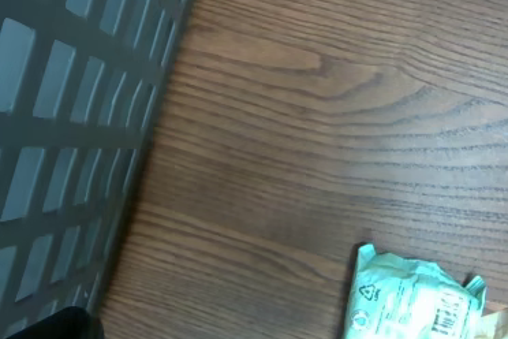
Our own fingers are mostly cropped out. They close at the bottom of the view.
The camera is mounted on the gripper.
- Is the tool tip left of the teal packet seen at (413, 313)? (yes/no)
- yes
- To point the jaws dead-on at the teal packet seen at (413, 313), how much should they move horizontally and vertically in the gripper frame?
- 0.062m to the right; 0.112m down
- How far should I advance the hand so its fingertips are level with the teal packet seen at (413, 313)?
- 0.126m
